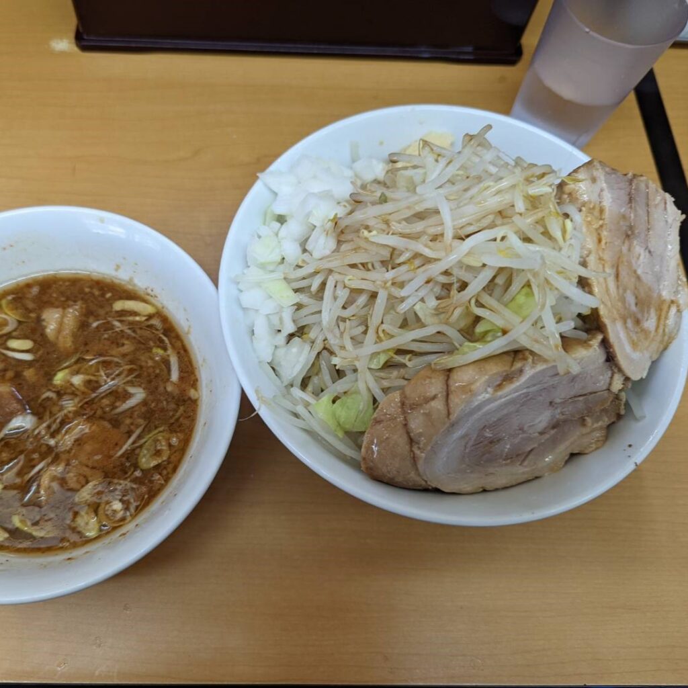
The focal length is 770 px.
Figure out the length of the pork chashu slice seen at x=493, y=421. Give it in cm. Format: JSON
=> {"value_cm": 11.5}
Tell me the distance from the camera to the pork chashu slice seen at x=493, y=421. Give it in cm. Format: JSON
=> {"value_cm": 33.0}
